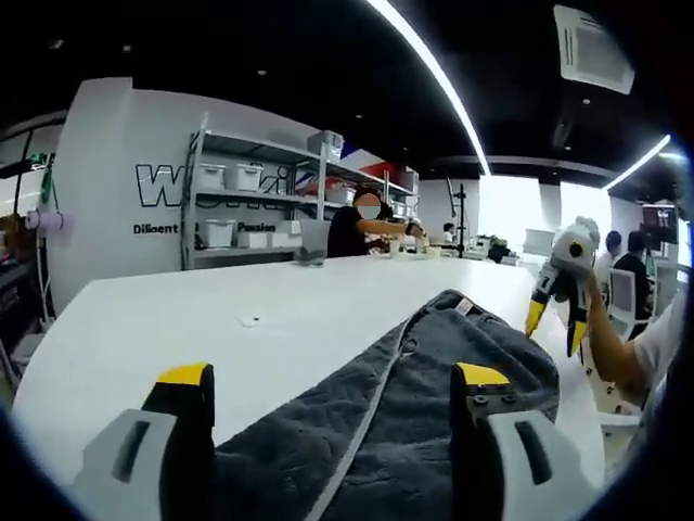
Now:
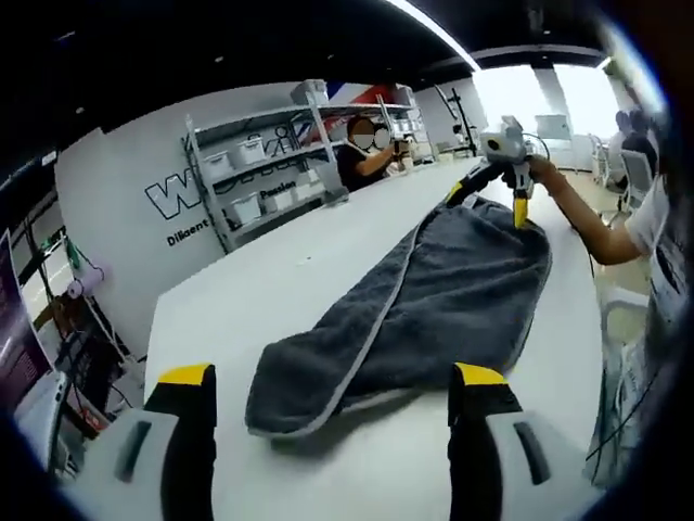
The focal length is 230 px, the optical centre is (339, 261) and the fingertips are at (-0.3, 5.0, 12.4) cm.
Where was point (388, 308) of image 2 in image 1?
[355, 452]
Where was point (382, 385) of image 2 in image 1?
out of view
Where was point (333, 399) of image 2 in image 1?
out of view
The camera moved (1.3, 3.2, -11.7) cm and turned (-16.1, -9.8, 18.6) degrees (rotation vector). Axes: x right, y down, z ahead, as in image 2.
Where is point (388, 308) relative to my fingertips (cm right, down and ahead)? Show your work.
Same point in image 1: (355, 452)
Lens distortion: too large to triangulate
Depth by eye ≈ 26.8 cm
Right of the camera ≈ 6.0 cm
Down from the camera ≈ 5.6 cm
Offset = (right, down, depth) - fingertips = (6.0, 5.6, 26.8) - (-0.3, 5.0, 12.4) = (6.3, 0.6, 14.4) cm
Is that point where the fingertips would close? no
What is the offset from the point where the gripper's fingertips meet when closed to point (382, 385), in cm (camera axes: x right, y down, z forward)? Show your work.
Same point in image 1: out of view, so can't triangulate
Depth by eye ≈ 17.3 cm
Right of the camera ≈ 3.7 cm
Down from the camera ≈ 10.6 cm
Offset = (right, down, depth) - fingertips = (3.7, 10.6, 17.3) - (-0.3, 5.0, 12.4) = (4.0, 5.6, 4.9) cm
Is that point where the fingertips would close? no
